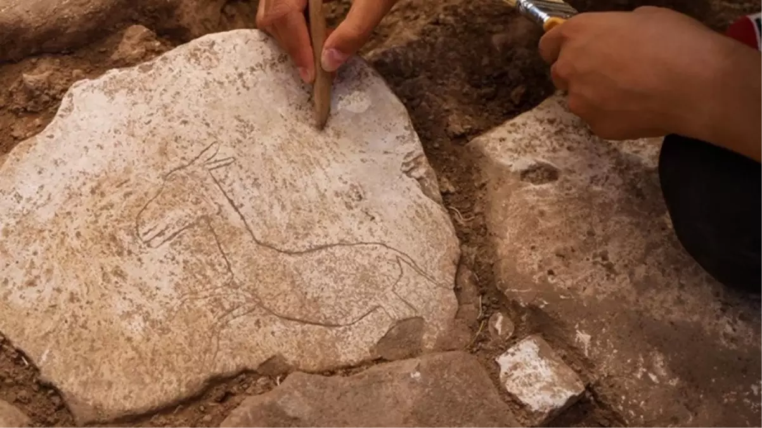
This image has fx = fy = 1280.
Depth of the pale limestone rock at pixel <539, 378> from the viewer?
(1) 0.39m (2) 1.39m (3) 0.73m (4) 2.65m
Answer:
3
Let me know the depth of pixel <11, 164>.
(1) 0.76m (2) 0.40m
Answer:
1
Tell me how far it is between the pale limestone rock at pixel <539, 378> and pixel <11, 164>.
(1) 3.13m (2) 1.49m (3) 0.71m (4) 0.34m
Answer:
4
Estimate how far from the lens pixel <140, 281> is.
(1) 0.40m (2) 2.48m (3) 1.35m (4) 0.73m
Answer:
4
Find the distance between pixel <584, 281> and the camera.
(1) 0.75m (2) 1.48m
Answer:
1
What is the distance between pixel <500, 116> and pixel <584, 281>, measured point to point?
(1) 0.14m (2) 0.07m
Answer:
1
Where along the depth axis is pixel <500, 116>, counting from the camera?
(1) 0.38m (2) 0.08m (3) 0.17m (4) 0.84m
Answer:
4
